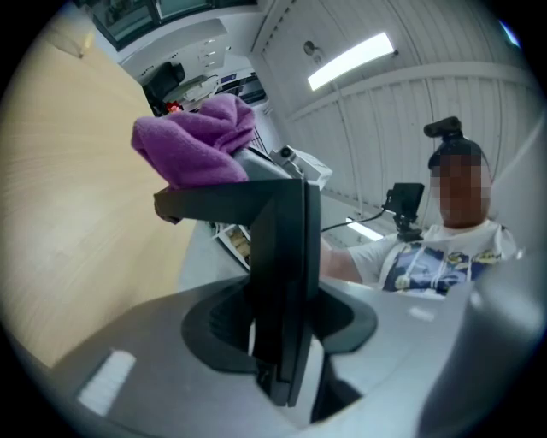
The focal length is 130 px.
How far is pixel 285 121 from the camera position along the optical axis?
2.466m

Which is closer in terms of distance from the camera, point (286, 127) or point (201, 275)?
point (201, 275)

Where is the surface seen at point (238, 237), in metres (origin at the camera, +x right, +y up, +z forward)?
(-0.777, -0.477, 2.712)

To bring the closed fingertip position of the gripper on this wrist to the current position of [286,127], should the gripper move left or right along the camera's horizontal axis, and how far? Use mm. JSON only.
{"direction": "right", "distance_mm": 255}

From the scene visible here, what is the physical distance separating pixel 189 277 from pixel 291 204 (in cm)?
154.8

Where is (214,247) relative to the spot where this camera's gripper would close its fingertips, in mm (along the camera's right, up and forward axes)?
(-1084, -528, 2055)

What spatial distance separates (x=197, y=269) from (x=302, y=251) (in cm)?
171.8

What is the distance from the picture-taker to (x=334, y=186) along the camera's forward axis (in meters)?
2.607

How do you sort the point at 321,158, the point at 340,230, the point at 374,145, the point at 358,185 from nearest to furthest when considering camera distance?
the point at 374,145
the point at 358,185
the point at 321,158
the point at 340,230

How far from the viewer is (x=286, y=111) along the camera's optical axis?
7.775ft

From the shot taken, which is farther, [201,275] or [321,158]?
[321,158]

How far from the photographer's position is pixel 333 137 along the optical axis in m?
1.881

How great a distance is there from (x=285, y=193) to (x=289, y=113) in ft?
10.586

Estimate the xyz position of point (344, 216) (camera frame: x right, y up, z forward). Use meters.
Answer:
(1.623, -0.035, 2.780)

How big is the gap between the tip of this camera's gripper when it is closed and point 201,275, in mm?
1665

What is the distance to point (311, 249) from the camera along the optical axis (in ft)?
0.220

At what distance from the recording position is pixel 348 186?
2254 mm

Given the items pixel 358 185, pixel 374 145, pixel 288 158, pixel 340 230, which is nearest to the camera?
pixel 288 158

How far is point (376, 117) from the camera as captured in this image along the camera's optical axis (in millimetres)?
1085

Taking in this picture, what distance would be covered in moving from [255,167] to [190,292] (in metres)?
0.118

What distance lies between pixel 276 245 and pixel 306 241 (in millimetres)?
16

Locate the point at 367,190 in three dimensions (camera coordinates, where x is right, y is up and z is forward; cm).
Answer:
(154.9, 42.1, 188.2)

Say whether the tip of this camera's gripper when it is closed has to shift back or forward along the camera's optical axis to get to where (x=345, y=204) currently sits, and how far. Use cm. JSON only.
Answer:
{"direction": "forward", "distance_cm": 220.2}

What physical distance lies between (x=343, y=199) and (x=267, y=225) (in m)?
2.758

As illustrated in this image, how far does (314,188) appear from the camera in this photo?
0.216ft

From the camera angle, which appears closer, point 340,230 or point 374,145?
point 374,145

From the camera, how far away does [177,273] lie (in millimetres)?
266
